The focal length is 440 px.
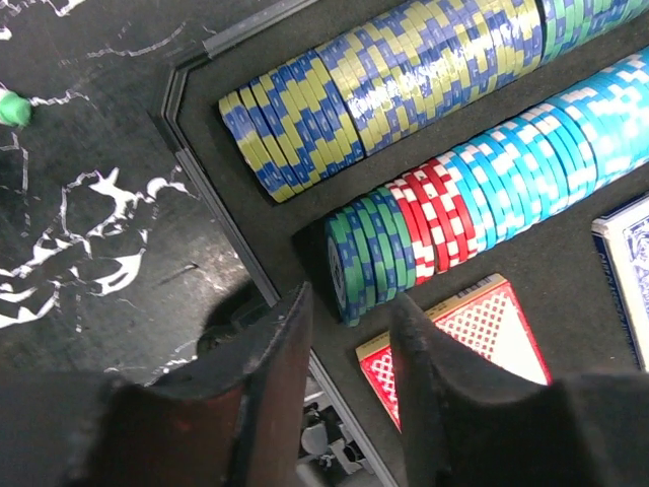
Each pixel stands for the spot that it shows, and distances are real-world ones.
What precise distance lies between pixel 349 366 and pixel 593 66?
0.144 meters

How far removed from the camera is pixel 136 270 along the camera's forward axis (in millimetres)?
211

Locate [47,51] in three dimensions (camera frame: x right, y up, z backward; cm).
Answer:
(-11.2, 7.8, -18.5)

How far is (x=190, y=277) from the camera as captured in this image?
21.4 cm

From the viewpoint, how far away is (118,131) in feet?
0.638

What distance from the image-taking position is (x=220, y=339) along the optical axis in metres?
0.216

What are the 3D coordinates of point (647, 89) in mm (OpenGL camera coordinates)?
(109, 52, -139)

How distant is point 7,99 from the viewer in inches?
7.15

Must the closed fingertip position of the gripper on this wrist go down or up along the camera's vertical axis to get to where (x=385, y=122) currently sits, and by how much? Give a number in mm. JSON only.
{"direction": "up", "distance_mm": 58}

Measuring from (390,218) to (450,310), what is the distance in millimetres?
44

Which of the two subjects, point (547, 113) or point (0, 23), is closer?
point (547, 113)

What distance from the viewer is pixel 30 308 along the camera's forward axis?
21.2 cm

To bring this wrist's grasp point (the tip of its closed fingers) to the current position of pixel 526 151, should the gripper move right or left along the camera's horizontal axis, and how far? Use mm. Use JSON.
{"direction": "right", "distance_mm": 60}

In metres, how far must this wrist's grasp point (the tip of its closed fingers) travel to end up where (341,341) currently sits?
0.028

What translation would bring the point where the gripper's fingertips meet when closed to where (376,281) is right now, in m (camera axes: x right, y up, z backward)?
(0.011, 0.006, -0.004)

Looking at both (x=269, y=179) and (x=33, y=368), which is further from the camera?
(x=33, y=368)

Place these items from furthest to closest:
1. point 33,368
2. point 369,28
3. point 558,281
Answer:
point 33,368, point 558,281, point 369,28

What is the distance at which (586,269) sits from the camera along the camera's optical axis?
170mm

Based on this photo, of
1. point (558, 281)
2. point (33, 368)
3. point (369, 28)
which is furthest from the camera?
point (33, 368)

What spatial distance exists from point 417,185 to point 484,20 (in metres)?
0.054

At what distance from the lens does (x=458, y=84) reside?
13.7cm

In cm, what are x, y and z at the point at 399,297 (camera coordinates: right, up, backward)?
(2.3, -1.7, -13.5)

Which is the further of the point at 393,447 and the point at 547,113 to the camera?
the point at 393,447

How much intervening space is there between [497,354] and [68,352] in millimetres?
199

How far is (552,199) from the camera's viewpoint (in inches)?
5.73

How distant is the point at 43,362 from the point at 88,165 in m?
0.100

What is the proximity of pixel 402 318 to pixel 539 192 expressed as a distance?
0.068 meters
